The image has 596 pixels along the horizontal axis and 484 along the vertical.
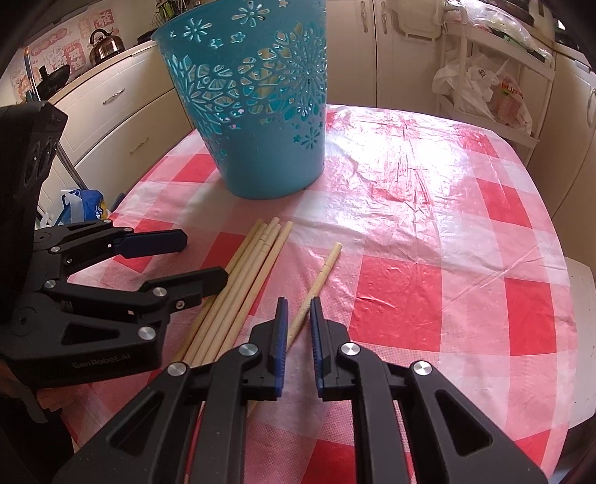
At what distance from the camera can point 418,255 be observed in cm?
13.9

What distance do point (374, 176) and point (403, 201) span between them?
0.124ft

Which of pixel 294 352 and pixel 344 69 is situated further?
pixel 344 69

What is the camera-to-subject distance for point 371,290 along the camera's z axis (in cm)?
13.2

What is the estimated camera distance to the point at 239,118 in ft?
0.421

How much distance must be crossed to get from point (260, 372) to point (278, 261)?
89 millimetres

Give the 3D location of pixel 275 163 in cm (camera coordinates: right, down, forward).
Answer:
(-1.7, -5.8, 16.5)

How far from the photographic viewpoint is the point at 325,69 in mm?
134

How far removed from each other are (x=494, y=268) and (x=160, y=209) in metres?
0.303

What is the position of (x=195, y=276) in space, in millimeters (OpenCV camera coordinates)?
(-57, 19, 118)

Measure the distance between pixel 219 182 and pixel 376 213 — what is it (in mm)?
153

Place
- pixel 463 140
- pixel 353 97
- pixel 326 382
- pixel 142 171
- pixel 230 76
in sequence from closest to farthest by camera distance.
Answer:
pixel 326 382 < pixel 230 76 < pixel 463 140 < pixel 353 97 < pixel 142 171

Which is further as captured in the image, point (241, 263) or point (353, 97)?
point (353, 97)

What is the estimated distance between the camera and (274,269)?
0.151m

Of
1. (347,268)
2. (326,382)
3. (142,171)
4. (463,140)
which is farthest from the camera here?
(142,171)

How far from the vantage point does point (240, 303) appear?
13.6 centimetres

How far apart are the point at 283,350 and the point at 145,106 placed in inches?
55.44

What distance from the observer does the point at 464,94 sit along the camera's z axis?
0.428 meters

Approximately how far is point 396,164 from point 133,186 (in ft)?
4.283

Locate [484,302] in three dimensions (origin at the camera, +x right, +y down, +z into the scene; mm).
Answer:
(120, 38, 109)

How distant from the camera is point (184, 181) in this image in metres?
0.235

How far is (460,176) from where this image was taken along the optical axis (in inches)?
7.05

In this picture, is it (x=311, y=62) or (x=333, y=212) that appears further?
(x=333, y=212)
